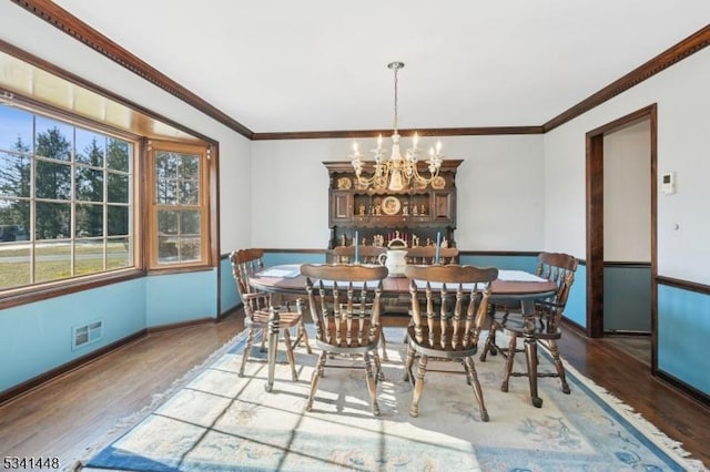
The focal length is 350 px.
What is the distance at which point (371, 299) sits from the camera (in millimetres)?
2912

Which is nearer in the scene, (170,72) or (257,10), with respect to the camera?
(257,10)

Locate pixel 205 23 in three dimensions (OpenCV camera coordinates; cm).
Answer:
(-97, -138, 225)

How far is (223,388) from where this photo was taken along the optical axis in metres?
2.49

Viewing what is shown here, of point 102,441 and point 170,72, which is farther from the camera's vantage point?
point 170,72

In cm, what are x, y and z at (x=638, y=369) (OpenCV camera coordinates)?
(235, 111, 288)

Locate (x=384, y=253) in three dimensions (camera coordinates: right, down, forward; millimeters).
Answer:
(290, 169, 3416)

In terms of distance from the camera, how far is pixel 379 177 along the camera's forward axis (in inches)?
124

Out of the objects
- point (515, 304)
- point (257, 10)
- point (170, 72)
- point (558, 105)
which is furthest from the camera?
point (558, 105)

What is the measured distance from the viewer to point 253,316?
2752 mm

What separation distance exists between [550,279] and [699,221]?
3.33 feet

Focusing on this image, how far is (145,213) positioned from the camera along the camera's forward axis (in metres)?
3.76

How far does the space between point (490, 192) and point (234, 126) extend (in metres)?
3.56

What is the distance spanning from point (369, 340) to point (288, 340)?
762 millimetres

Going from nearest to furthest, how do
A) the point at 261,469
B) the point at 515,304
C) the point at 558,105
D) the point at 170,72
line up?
1. the point at 261,469
2. the point at 515,304
3. the point at 170,72
4. the point at 558,105

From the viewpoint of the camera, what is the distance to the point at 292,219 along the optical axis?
507 centimetres

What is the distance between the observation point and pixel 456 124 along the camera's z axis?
15.0ft

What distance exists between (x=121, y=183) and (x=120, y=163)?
0.20 metres

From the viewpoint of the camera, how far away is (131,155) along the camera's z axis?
3.69 m

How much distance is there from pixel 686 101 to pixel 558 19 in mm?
1217

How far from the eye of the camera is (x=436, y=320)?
274 cm

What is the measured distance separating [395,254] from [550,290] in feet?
3.75
